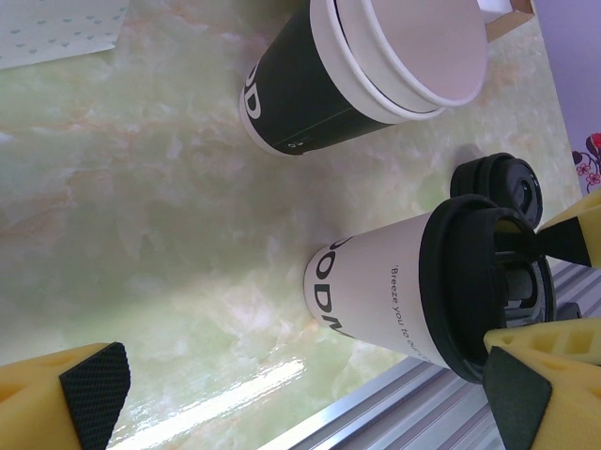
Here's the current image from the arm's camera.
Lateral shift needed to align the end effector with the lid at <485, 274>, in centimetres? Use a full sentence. To line the gripper up with the lid at <485, 274>, it needs to move 6.8 cm to the right.
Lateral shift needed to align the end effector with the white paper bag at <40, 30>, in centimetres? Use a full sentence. To line the gripper up with the white paper bag at <40, 30>, it needs to move 11.2 cm to the left.
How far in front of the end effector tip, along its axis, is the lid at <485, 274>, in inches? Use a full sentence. Along where the gripper points, the separation between its tips and the lid at <485, 274> is 1.8 in.
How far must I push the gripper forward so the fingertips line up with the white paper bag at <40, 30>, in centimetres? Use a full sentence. Depth-wise, along the approach, the white paper bag at <40, 30> lies in front of the fingers by 10.2 cm.
